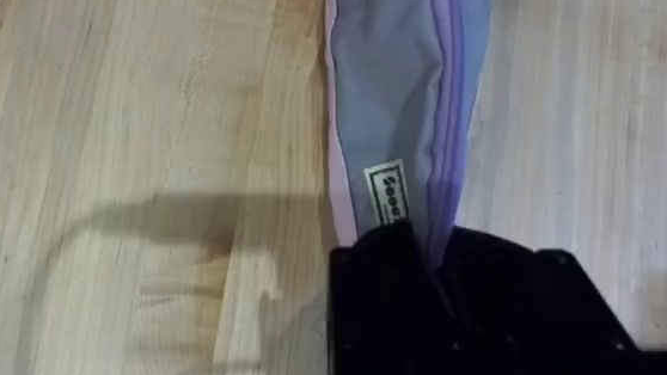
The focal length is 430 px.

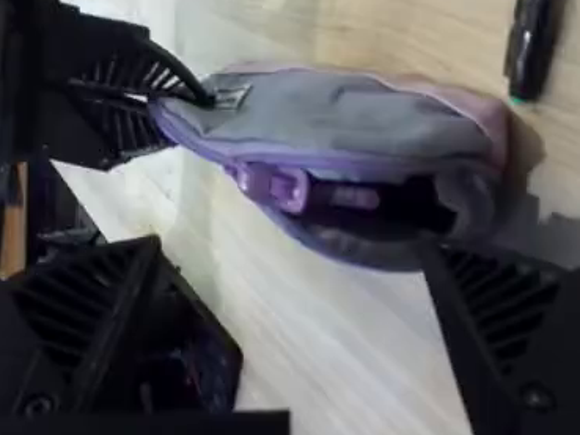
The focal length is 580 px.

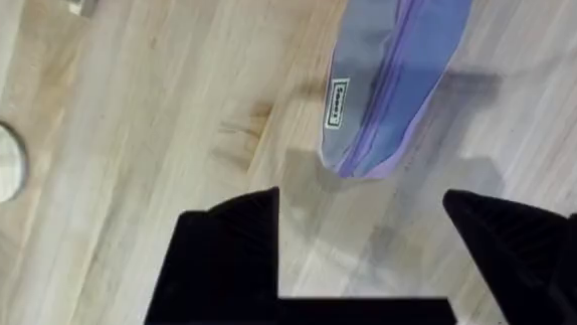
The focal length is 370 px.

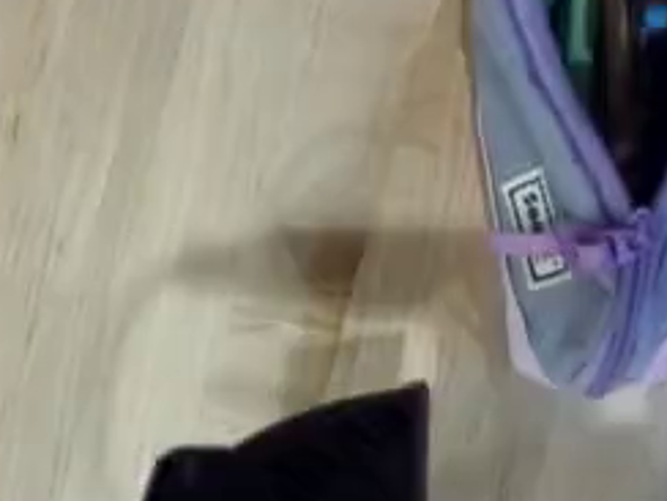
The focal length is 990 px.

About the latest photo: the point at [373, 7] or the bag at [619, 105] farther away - The point at [373, 7]
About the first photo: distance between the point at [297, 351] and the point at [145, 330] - 8.6 cm
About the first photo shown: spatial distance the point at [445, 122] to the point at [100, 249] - 19.4 cm
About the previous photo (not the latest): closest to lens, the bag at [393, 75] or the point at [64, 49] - The bag at [393, 75]
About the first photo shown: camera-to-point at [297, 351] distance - 24.8 cm
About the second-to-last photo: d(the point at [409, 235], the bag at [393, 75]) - 16.3 cm
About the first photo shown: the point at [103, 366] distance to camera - 23.0 cm
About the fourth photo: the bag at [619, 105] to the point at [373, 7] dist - 12.2 cm
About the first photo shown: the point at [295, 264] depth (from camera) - 25.4 cm
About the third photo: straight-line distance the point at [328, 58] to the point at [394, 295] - 23.4 cm
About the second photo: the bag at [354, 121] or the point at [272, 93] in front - The bag at [354, 121]
